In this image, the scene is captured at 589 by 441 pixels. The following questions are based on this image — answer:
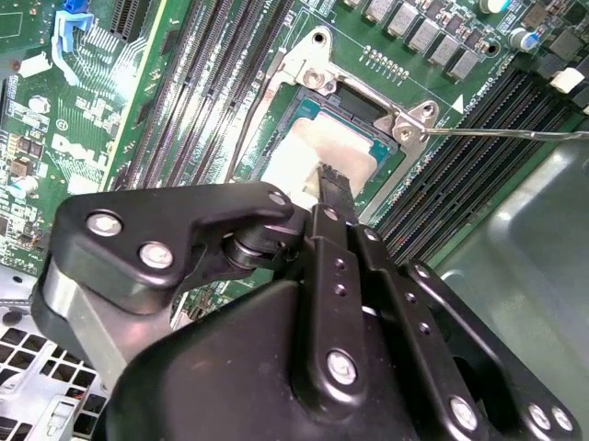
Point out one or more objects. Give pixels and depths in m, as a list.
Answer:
- small square silver-topped cpu (304, 152): 0.160 m

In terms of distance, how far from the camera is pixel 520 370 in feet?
0.315

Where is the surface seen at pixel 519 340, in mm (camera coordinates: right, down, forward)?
(91, 49, 145)

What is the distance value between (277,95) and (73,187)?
111 mm

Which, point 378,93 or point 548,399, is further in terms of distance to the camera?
point 378,93

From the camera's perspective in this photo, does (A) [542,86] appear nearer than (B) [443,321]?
No

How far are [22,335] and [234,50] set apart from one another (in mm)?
236

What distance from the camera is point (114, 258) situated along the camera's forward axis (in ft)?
0.219

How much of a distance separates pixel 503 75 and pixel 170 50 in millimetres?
135

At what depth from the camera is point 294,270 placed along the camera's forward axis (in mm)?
109

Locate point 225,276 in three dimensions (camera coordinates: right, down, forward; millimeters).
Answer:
(-22, 19, 116)

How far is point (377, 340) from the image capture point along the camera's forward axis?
87mm

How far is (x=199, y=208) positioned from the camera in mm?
94

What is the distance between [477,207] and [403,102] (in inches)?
2.65

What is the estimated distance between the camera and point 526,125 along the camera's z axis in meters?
0.158

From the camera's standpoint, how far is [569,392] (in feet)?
0.401

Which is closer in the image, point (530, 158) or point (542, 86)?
point (542, 86)

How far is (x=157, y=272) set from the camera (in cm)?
6.9
